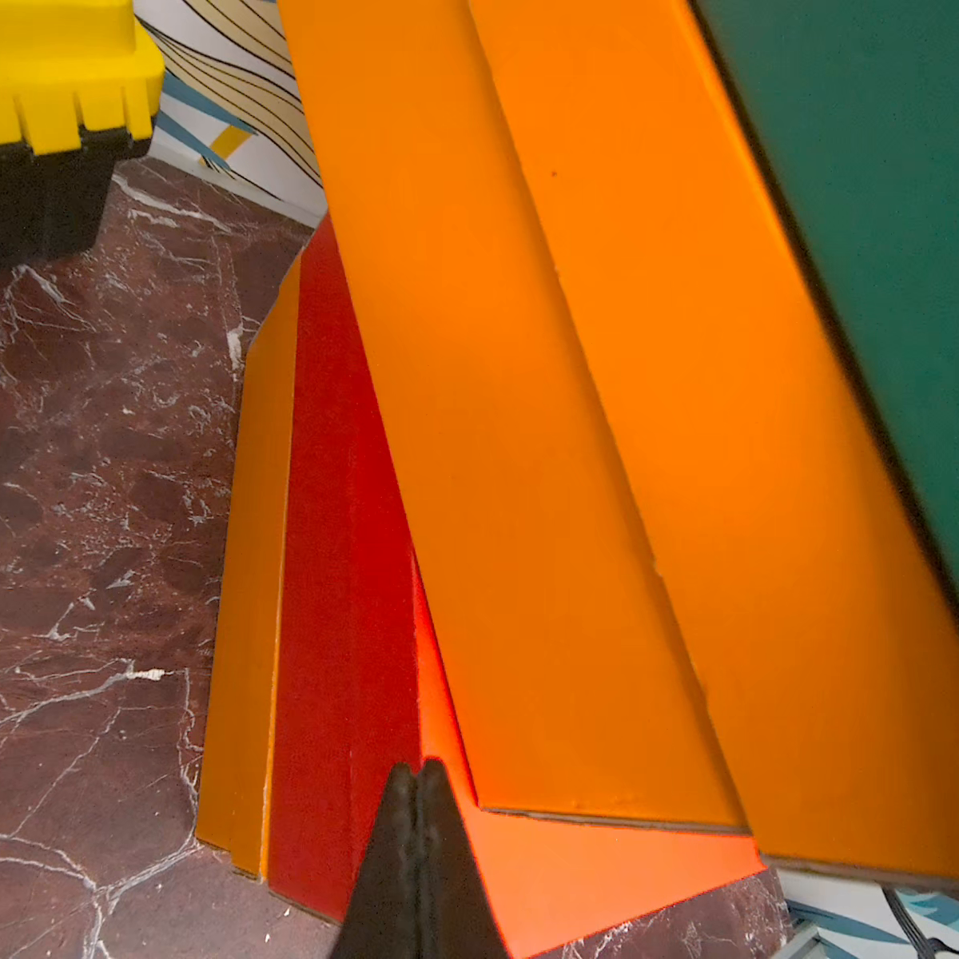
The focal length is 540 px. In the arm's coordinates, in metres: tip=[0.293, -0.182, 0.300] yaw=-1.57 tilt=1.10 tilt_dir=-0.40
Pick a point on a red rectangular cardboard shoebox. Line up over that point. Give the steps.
Red rectangular cardboard shoebox: at (345, 580)
Going straight down, the gripper lands at: (99, 784)
Error right in the picture ≈ 0.035 m
Error up in the picture ≈ 0.065 m
Picture right, in the arm's axes = (cos(yaw), sin(yaw)) = (cos(-1.57), sin(-1.57)) = (0.001, -1.000)
Picture up, in the arm's axes = (-sin(yaw), cos(yaw)) = (1.000, 0.001)
Move = error right × picture right + error up × picture up = 0.035 × (0.001, -1.000) + 0.065 × (1.000, 0.001) = (0.065, -0.035) m
Target = tip + move = (0.293, -0.182) + (0.065, -0.035) = (0.358, -0.217) m
Distance to move = √(0.065² + (-0.035)²) = 0.074 m
Lined up before the move (within 0.02 m)? 0.074 ≥ 0.02, so no
